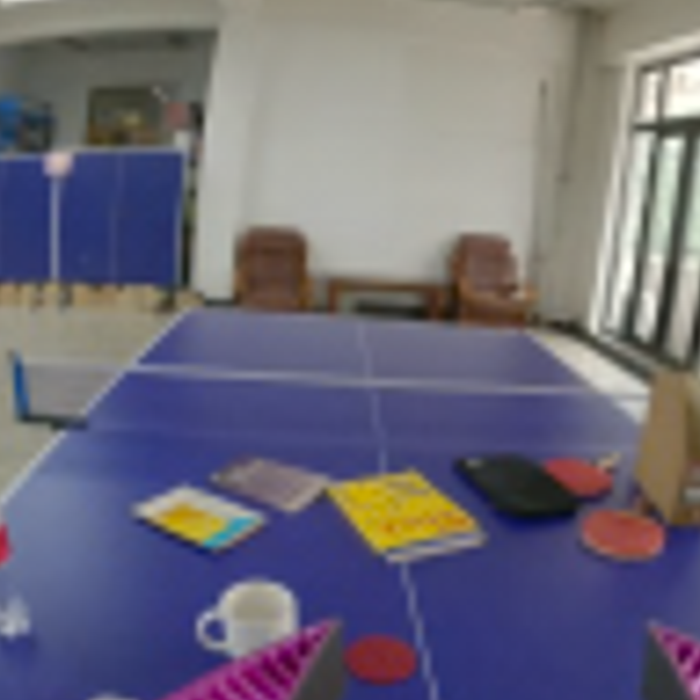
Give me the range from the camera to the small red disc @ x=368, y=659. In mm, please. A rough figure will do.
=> 732 mm
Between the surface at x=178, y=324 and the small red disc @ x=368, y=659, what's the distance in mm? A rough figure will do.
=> 1946 mm
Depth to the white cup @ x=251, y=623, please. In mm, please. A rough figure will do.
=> 668 mm
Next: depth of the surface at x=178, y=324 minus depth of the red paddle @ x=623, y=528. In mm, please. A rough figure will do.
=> 1431 mm
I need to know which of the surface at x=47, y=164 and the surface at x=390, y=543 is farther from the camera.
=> The surface at x=47, y=164
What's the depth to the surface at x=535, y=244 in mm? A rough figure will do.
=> 6774 mm
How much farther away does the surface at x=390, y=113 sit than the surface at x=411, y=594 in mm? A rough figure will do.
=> 5489 mm
